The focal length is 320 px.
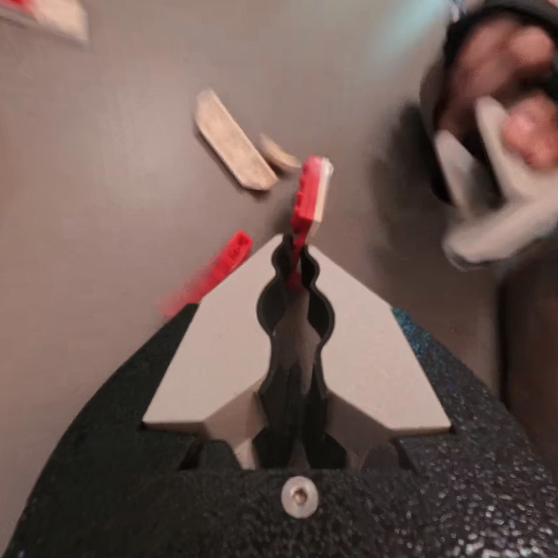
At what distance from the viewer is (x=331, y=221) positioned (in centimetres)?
18.4

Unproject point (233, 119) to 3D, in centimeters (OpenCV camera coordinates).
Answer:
(-2.3, -8.3, 16.7)

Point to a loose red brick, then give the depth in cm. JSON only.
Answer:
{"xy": [233, 254], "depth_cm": 13.9}

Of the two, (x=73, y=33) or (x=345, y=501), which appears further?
(x=73, y=33)

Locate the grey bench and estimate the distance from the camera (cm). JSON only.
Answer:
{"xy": [147, 128], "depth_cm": 14.0}

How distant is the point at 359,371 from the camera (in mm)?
74

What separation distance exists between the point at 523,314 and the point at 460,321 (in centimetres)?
6.7

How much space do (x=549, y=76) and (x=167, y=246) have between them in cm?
20.1

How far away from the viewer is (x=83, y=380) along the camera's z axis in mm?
103

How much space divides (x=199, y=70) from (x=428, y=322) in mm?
197

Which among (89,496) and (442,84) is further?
(442,84)

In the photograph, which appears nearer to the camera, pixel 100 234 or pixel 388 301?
pixel 100 234

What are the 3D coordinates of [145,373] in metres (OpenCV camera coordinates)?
(-0.031, 0.022, 0.076)

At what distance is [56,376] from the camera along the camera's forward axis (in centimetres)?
10.0

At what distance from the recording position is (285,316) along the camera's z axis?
0.486 ft

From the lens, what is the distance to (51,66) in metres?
0.13

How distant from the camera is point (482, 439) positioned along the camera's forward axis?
2.34 inches

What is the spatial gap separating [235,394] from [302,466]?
8.3cm

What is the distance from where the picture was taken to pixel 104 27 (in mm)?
143
